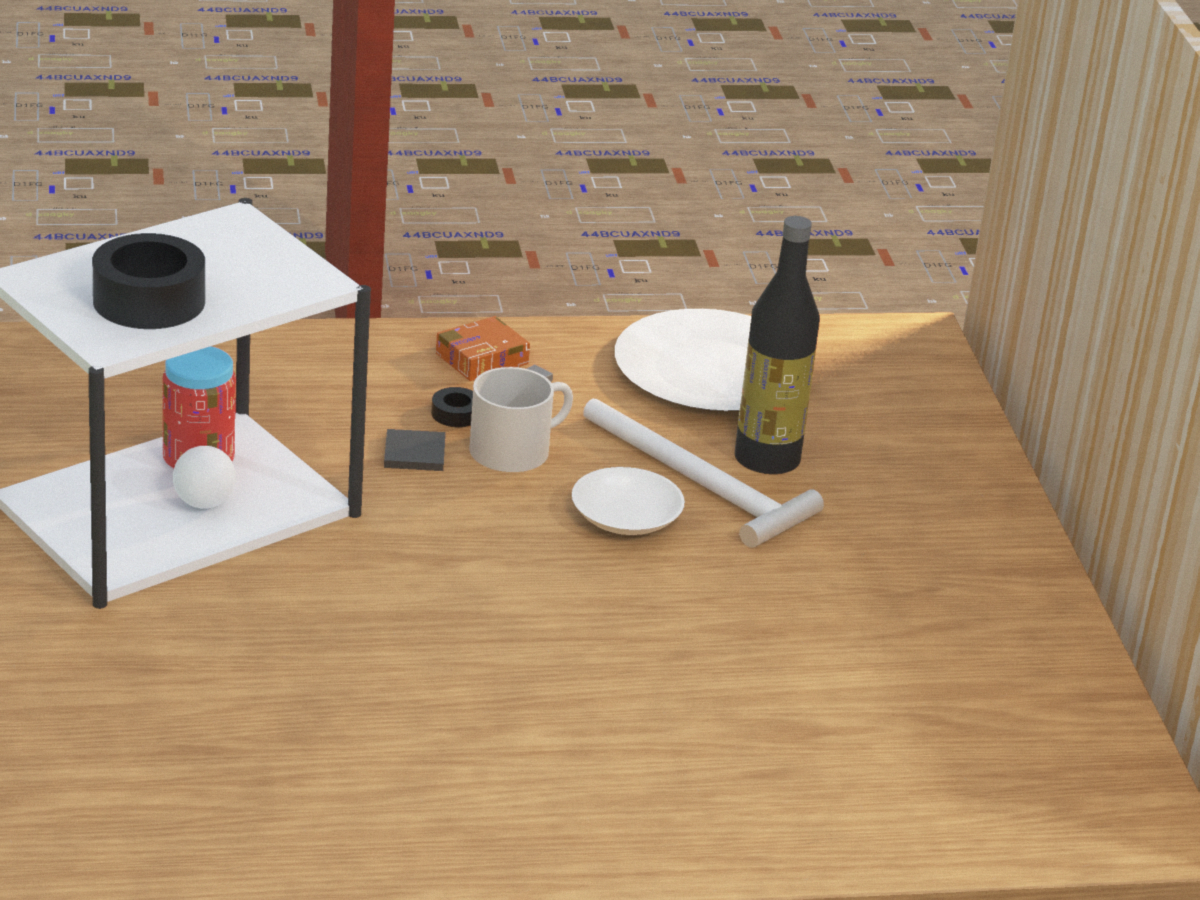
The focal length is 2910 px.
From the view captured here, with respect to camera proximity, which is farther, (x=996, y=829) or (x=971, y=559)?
(x=971, y=559)

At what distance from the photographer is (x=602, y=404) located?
10.906 feet

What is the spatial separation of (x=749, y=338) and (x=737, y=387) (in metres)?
0.211

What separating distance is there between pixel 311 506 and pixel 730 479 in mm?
464

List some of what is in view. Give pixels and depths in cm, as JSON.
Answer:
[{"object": "mug", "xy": [514, 418], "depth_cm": 319.8}, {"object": "bowl", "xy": [627, 500], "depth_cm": 319.8}]

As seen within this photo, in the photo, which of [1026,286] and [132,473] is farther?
[1026,286]

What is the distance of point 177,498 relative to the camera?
311.6 cm

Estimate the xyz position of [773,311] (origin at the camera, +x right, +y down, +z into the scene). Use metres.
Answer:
(0.190, -0.151, 3.176)

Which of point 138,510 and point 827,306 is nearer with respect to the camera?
point 138,510

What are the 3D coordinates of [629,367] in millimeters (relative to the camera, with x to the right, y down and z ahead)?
(35, -97, 3419)

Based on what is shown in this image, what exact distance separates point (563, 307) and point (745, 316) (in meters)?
1.449

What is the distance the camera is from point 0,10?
5803mm

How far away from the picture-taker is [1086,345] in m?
3.206

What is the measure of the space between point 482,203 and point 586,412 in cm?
199.0

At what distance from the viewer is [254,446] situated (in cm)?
321.5

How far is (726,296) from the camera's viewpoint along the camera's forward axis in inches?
198.58

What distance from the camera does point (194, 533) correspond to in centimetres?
306.3

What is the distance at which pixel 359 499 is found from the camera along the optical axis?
10.247 ft
